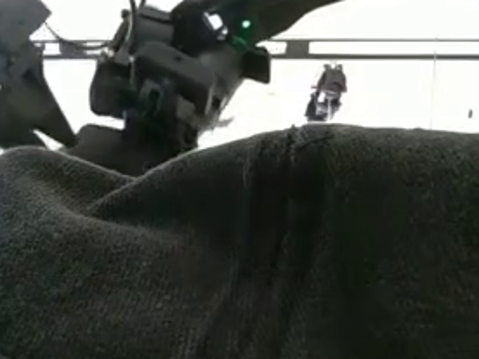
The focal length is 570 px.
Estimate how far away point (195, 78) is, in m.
0.411
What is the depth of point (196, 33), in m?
0.559
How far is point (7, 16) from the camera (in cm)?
36.9
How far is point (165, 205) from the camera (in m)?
0.563
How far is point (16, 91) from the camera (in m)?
0.419
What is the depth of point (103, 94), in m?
0.506
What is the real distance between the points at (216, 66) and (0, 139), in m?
0.199
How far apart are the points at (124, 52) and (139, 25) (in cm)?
8.9
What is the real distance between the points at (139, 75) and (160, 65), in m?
0.037
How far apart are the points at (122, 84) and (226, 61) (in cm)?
10.0
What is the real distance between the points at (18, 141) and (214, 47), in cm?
19.5
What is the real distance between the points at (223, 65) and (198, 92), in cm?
11.3
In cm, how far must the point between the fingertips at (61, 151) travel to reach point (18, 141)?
3.9
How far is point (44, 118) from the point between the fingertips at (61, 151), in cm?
4.8
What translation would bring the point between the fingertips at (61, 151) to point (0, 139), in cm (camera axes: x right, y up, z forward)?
-5.0, 0.9, -0.5
